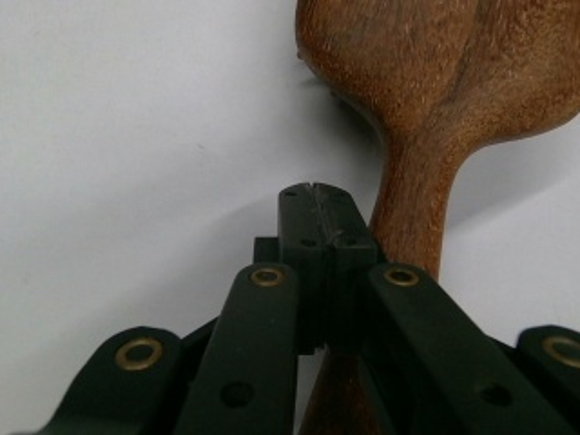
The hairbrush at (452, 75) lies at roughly 4 inches from the camera.
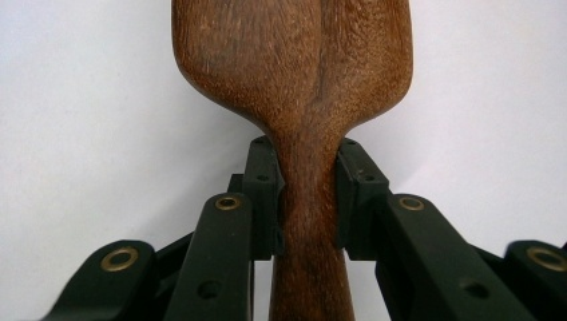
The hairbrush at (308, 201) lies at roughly 3 inches from the camera.
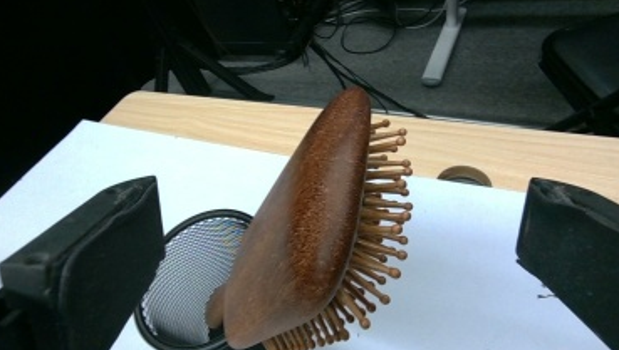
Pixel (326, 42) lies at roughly 68 inches from the camera.
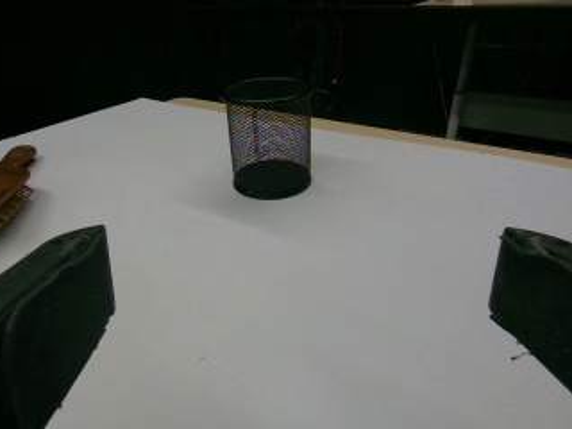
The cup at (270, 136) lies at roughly 14 inches from the camera.
